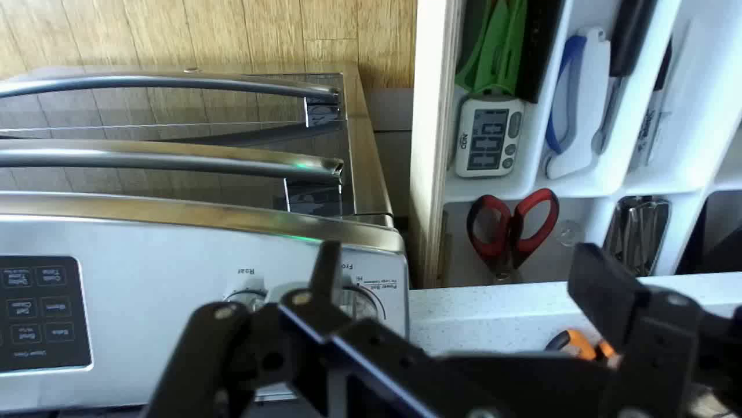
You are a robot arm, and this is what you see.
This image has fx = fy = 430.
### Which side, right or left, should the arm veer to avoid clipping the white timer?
Left.

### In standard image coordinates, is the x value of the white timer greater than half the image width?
Yes.

